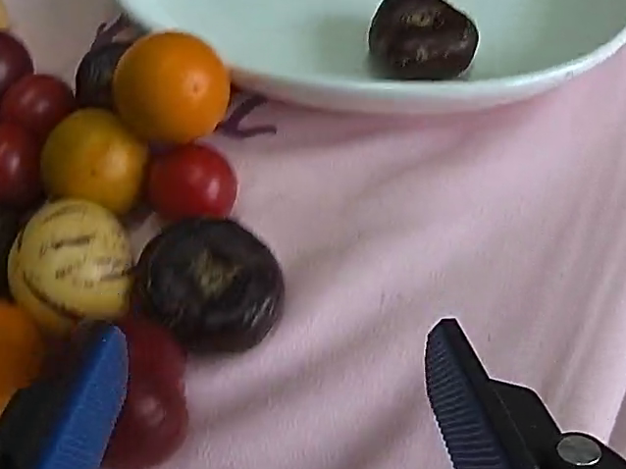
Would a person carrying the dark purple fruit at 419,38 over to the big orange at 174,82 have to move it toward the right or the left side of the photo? left
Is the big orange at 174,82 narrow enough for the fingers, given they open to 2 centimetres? no
